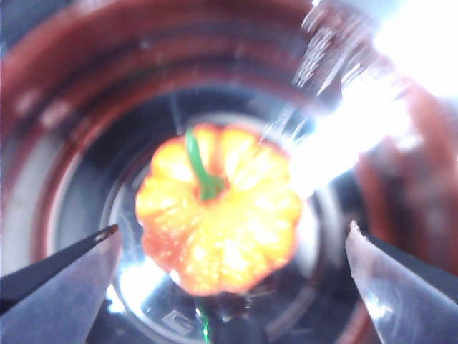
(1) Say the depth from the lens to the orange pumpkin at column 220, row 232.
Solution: Its depth is about 13.6 cm.
